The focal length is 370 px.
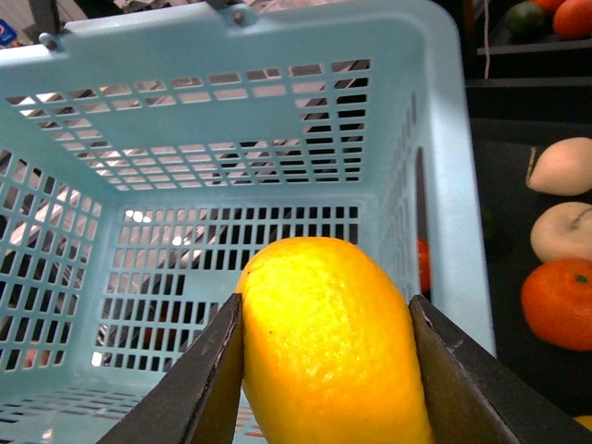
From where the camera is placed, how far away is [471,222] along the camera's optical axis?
162mm

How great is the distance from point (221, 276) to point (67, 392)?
175 millimetres

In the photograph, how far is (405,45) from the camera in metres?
0.216

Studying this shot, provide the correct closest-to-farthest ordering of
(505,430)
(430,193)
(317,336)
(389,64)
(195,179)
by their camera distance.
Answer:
(505,430)
(317,336)
(430,193)
(389,64)
(195,179)

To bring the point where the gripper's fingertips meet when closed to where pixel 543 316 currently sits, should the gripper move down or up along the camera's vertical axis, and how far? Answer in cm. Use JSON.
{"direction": "down", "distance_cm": 7.8}

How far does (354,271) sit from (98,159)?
35.0 centimetres

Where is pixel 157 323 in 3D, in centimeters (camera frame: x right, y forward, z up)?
(-14.2, 37.7, -10.0)

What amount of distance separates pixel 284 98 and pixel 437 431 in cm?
23.9

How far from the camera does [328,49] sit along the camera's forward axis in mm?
229

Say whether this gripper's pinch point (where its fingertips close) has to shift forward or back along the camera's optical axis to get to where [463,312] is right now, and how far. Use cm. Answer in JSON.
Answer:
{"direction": "forward", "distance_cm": 4.9}

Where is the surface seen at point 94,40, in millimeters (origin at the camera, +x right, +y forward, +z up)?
(-133, 240, 123)

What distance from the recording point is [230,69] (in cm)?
25.0

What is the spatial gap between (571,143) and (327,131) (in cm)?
44.1

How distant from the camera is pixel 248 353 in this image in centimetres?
8.9

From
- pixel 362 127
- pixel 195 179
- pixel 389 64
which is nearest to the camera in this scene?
pixel 389 64

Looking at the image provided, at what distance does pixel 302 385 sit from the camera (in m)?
0.081

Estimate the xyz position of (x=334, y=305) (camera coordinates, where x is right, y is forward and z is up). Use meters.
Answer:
(0.009, 0.087, -0.019)

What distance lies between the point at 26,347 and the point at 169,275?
0.450 feet

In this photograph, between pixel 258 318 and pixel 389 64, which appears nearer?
pixel 258 318

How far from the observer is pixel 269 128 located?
30.0 cm

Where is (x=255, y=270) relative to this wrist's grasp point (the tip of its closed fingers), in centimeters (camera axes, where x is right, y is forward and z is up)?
(-1.9, 0.0, 1.0)

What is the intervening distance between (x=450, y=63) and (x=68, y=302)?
0.394 metres

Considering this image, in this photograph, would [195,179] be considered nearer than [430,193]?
No

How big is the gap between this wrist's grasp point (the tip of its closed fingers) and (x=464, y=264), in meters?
0.085

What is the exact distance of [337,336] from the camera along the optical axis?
0.084 meters

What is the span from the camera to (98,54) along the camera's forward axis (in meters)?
0.248

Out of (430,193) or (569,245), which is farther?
(569,245)
